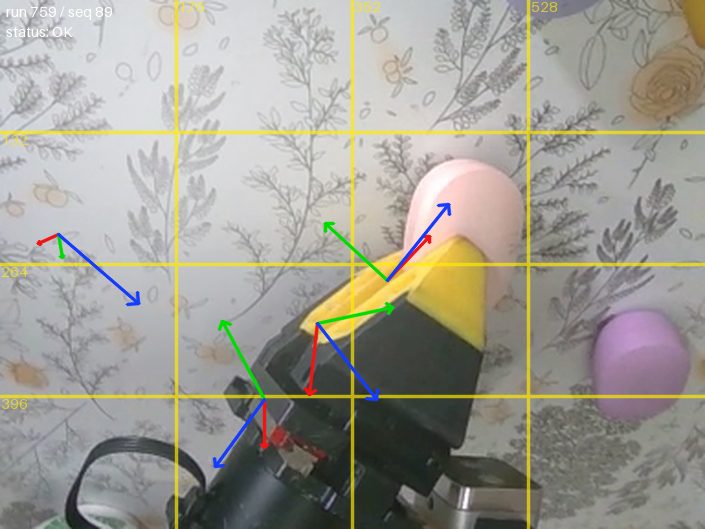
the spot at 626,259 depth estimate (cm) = 31.5
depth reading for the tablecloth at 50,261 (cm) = 31.5
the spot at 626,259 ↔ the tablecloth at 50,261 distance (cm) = 25.5
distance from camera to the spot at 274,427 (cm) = 22.9
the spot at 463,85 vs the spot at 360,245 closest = spot at 463,85
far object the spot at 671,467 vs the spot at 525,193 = spot at 671,467
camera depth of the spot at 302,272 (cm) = 32.0
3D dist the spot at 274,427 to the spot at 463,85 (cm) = 13.5
